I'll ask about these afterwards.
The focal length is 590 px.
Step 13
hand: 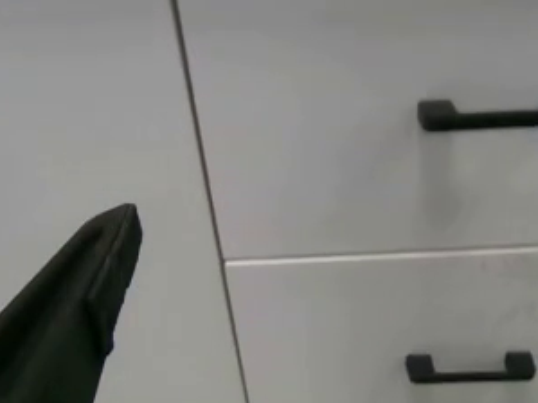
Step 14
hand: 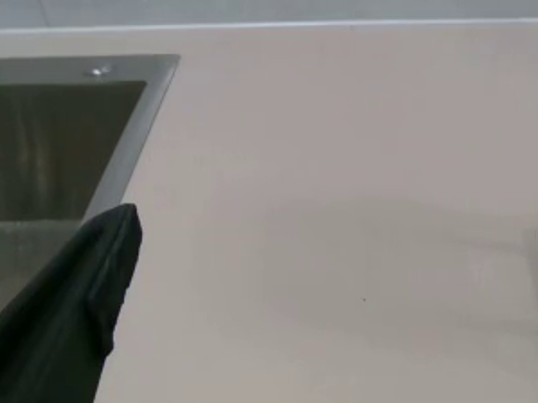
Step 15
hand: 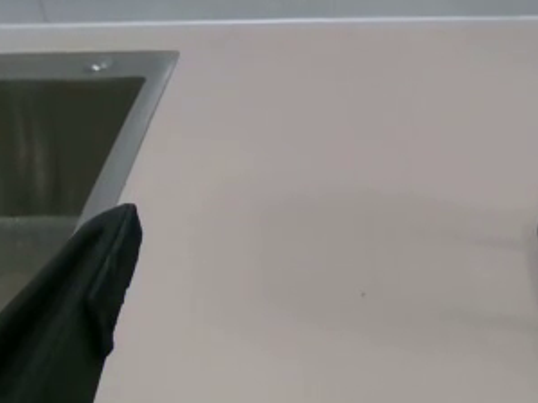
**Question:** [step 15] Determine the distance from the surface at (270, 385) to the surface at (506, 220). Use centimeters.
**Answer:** approx. 21.1 cm

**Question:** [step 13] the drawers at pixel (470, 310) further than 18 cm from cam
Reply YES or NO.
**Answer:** YES

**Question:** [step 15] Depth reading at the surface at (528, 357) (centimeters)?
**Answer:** approx. 31.2 cm

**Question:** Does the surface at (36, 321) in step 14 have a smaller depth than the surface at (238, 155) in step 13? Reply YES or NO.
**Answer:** YES

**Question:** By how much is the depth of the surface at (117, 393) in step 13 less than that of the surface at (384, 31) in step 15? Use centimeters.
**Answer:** 18.8 cm

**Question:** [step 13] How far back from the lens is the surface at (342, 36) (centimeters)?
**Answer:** approx. 31.3 cm

